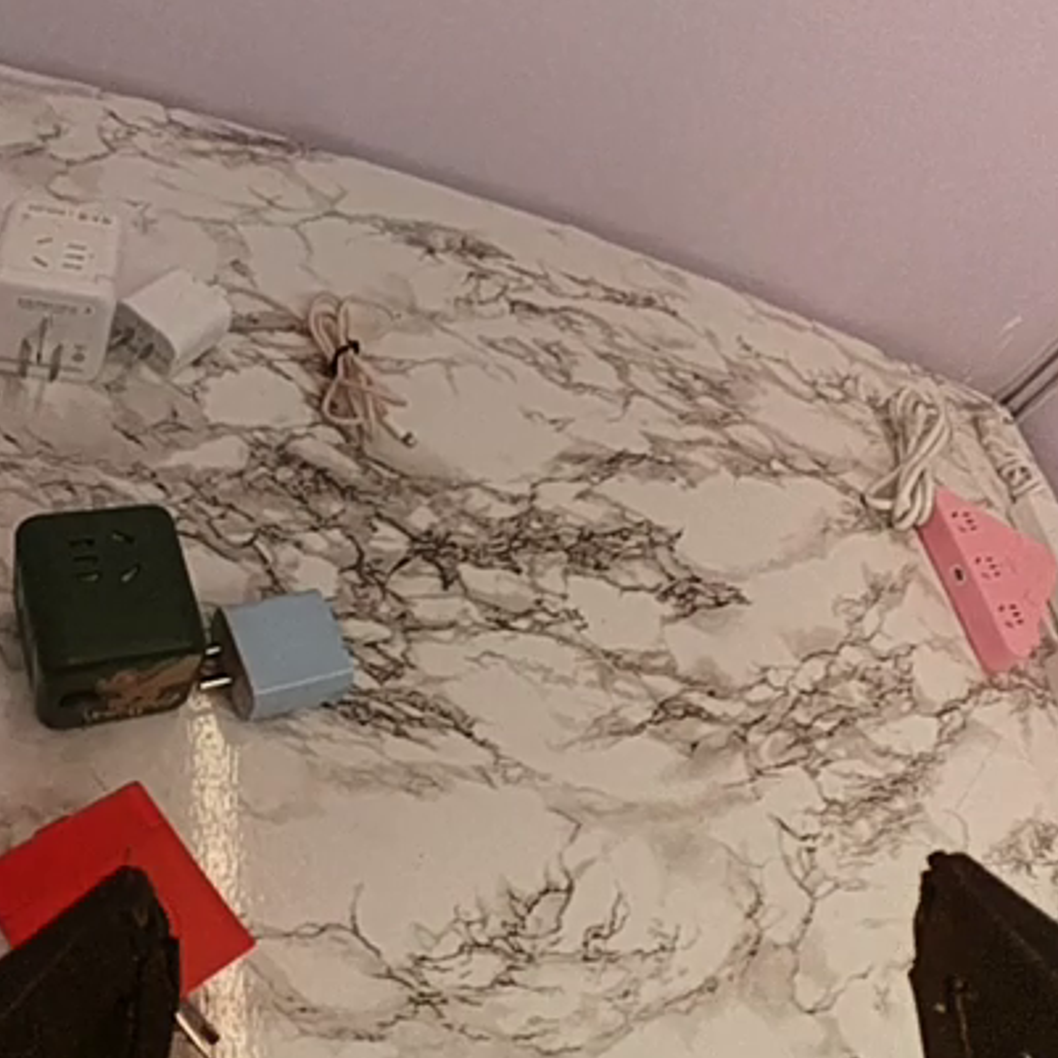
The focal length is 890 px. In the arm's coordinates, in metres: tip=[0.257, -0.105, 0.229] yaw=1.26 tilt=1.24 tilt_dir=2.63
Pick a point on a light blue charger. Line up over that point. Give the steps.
Light blue charger: at (288, 655)
Spot straight below the gripper: (213, 1039)
Offset right in the image ≈ 0.003 m
Offset up in the image ≈ 0.138 m
Image right, in the arm's axes = (cos(yaw), sin(yaw)) = (cos(1.26), sin(1.26)) = (0.306, 0.952)
Image up, in the arm's axes = (-sin(yaw), cos(yaw)) = (-0.952, 0.306)
Move = offset right × image right + offset up × image up = 0.003 × (0.306, 0.952) + 0.138 × (-0.952, 0.306) = (-0.130, 0.045) m
Target = tip + move = (0.257, -0.105) + (-0.130, 0.045) = (0.127, -0.060) m
Length of the move = √((-0.130)² + 0.045²) = 0.138 m
Lined up to begin with (within 0.02 m)? 0.138 ≥ 0.02, so no
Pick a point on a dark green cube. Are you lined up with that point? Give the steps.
Dark green cube: at (104, 613)
Spot straight below the gripper: (213, 1039)
Offset right in the image ≈ -0.065 m
Offset up in the image ≈ 0.116 m
Image right, in the arm's axes = (cos(yaw), sin(yaw)) = (cos(1.26), sin(1.26)) = (0.306, 0.952)
Image up, in the arm's axes = (-sin(yaw), cos(yaw)) = (-0.952, 0.306)
Move = offset right × image right + offset up × image up = -0.065 × (0.306, 0.952) + 0.116 × (-0.952, 0.306) = (-0.130, -0.026) m
Target = tip + move = (0.257, -0.105) + (-0.130, -0.026) = (0.127, -0.131) m
Length of the move = √((-0.130)² + (-0.026)²) = 0.133 m
Lined up (within 0.02 m)? 0.133 ≥ 0.02, so no
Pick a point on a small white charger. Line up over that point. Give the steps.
Small white charger: at (172, 315)
Spot straight below the gripper: (213, 1039)
Offset right in the image ≈ -0.084 m
Offset up in the image ≈ 0.287 m
Image right, in the arm's axes = (cos(yaw), sin(yaw)) = (cos(1.26), sin(1.26)) = (0.306, 0.952)
Image up, in the arm's axes = (-sin(yaw), cos(yaw)) = (-0.952, 0.306)
Move = offset right × image right + offset up × image up = -0.084 × (0.306, 0.952) + 0.287 × (-0.952, 0.306) = (-0.299, 0.008) m
Target = tip + move = (0.257, -0.105) + (-0.299, 0.008) = (-0.042, -0.097) m
Length of the move = √((-0.299)² + 0.008²) = 0.299 m
Lined up to begin with (within 0.02 m)? 0.299 ≥ 0.02, so no
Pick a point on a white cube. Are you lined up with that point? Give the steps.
White cube: at (48, 286)
Spot straight below the gripper: (213, 1039)
Offset right in the image ≈ -0.134 m
Offset up in the image ≈ 0.247 m
Image right, in the arm's axes = (cos(yaw), sin(yaw)) = (cos(1.26), sin(1.26)) = (0.306, 0.952)
Image up, in the arm's axes = (-sin(yaw), cos(yaw)) = (-0.952, 0.306)
Move = offset right × image right + offset up × image up = -0.134 × (0.306, 0.952) + 0.247 × (-0.952, 0.306) = (-0.276, -0.052) m
Target = tip + move = (0.257, -0.105) + (-0.276, -0.052) = (-0.019, -0.157) m
Length of the move = √((-0.276)² + (-0.052)²) = 0.281 m
Lined up (within 0.02 m)? 0.281 ≥ 0.02, so no
